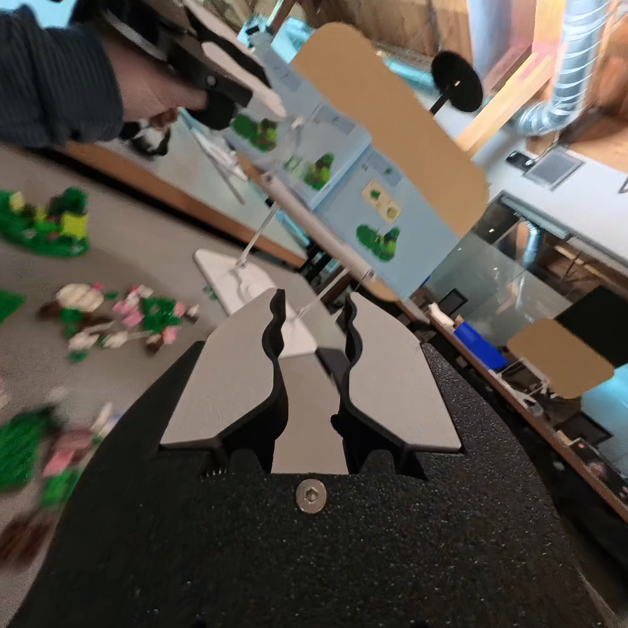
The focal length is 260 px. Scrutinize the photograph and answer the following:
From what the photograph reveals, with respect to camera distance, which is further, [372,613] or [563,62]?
[563,62]

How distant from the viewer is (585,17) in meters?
1.584

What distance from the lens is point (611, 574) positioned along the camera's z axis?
2.468m

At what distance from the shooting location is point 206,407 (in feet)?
0.228

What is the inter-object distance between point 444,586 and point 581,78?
125.94 inches

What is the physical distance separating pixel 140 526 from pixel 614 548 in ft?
13.916

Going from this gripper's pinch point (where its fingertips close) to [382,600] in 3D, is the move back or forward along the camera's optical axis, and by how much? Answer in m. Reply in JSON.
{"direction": "back", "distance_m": 0.105}

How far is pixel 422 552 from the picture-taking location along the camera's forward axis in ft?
0.140

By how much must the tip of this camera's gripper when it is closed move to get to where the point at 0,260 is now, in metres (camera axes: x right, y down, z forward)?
(-0.248, -0.032, 0.065)

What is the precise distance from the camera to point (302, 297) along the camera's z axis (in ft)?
2.029

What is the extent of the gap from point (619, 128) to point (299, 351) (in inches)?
175.01

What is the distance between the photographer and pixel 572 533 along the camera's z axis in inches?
103.98

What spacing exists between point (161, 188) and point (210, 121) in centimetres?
25.0

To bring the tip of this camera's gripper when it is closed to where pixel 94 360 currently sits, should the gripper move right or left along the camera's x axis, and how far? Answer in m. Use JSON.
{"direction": "left", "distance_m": 0.170}

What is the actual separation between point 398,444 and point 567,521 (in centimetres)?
420.7

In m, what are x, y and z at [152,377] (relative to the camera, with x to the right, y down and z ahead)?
(-0.139, 0.055, 0.226)

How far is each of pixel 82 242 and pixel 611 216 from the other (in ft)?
13.957

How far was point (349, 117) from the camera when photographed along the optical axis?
0.361 meters

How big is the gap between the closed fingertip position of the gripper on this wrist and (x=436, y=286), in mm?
3957

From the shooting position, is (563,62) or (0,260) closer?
(0,260)

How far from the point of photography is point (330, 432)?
33.6 centimetres

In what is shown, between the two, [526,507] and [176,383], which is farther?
[176,383]

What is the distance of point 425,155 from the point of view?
1.230 ft

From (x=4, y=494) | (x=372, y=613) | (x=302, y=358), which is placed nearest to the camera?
(x=372, y=613)

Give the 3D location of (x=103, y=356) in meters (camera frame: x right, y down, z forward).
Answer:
(-0.168, 0.034, 0.211)

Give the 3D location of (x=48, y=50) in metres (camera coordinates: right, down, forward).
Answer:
(-0.162, -0.161, 0.161)

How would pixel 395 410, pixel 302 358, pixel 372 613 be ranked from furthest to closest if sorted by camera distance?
1. pixel 302 358
2. pixel 395 410
3. pixel 372 613
